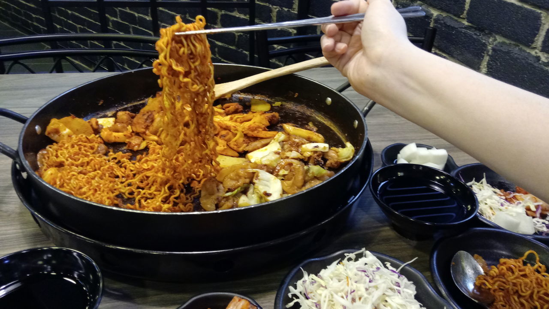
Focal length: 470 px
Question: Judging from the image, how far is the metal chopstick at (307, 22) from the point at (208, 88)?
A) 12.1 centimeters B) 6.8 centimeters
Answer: A

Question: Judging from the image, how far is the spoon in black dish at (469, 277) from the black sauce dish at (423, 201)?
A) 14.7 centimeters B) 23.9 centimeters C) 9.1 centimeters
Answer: C

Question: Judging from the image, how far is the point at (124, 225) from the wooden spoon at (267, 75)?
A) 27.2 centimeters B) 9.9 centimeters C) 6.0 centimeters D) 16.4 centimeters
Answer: A

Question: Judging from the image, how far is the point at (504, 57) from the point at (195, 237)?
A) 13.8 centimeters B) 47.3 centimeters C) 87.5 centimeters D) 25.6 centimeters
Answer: B

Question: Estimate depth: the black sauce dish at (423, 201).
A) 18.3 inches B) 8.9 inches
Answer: A

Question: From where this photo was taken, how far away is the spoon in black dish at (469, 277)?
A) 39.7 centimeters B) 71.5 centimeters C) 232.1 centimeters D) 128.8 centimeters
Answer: A

